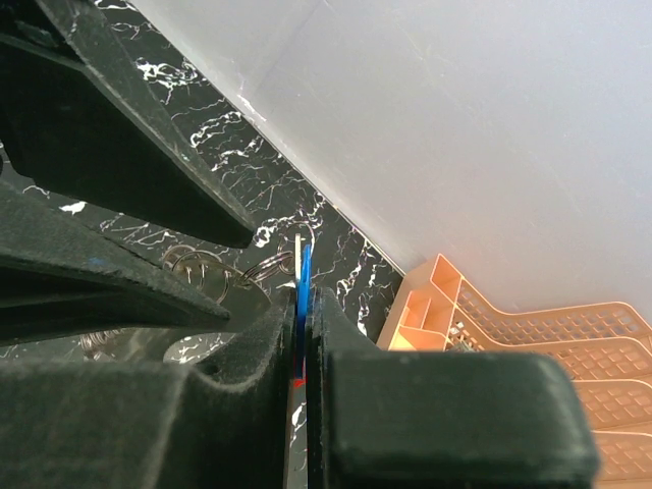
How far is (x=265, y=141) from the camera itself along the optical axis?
72.9 cm

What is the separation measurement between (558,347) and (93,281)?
715 mm

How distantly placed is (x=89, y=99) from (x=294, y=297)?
79 mm

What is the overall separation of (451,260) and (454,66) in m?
0.337

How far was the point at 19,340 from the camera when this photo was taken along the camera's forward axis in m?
0.108

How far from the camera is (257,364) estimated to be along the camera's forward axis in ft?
0.266

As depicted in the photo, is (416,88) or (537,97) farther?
(416,88)

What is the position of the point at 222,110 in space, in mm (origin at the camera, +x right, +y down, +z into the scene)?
(-183, -242, 702)

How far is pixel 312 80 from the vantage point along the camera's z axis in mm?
676

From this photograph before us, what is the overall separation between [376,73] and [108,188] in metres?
0.588

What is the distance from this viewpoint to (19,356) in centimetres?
37.3

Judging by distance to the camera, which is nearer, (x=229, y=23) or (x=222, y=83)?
(x=229, y=23)

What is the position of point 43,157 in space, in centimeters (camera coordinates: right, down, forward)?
(-8.1, -2.6, 11.3)

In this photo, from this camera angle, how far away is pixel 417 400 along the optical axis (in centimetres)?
3.7

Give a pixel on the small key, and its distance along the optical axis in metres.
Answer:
(304, 277), 0.127 metres

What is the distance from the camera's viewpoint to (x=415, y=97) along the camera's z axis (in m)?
0.625

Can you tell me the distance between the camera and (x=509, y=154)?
0.612 m

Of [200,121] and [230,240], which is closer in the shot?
[230,240]
